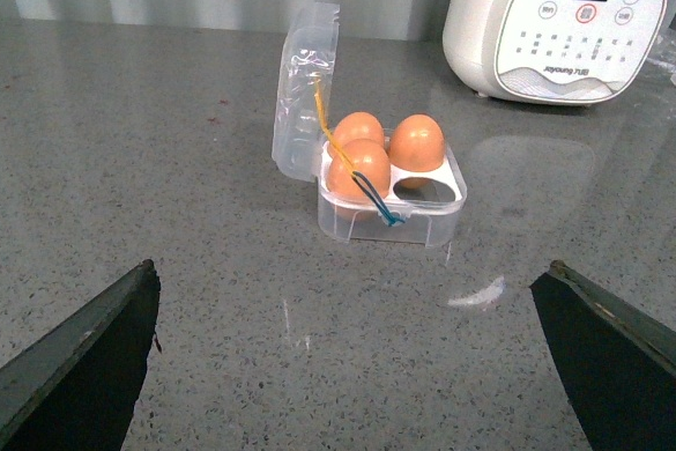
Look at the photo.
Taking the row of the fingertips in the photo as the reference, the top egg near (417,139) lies above it.
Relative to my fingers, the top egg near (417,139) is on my right.
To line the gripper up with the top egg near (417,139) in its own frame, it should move 7 centimeters right and 7 centimeters down.
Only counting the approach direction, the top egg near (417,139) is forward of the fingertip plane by 23 centimeters.
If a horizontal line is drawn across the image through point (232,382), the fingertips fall above it.
